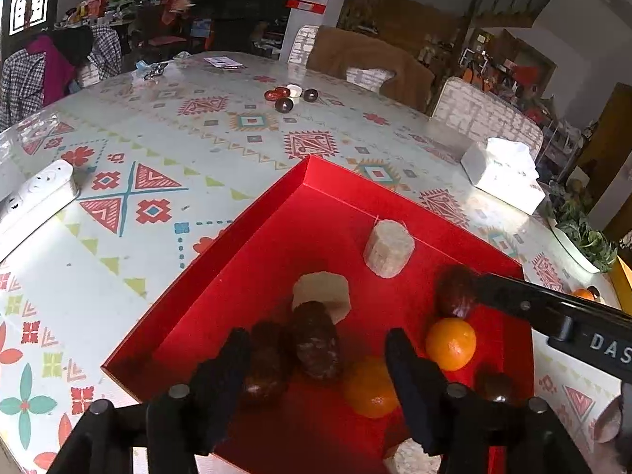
In terms of distance from the viewer, the dark date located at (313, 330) is, compared with the red tray located at (313, 222), closer.
In this shot, the vertical image direction of the red tray located at (313, 222) with respect to the dark date is up.
